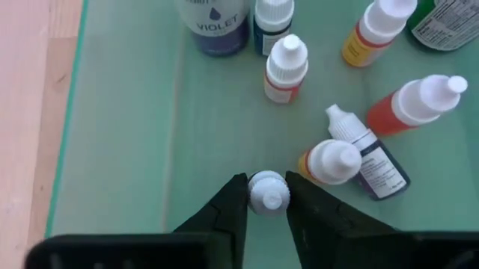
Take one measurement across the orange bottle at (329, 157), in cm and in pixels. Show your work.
Real span ≈ 1.9 cm
Endpoints: (329, 139), (329, 184)
Span in the image = 184 - 139 = 45 px
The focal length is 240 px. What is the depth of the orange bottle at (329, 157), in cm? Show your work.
Depth = focal length * real span / span in the image = 240 * 1.9 / 45 = 10.1 cm
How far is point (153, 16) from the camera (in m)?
0.16
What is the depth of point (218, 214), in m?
0.07
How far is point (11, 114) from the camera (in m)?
0.15
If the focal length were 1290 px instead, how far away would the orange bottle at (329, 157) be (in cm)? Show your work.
Depth = focal length * real span / span in the image = 1290 * 1.9 / 45 = 54.5 cm
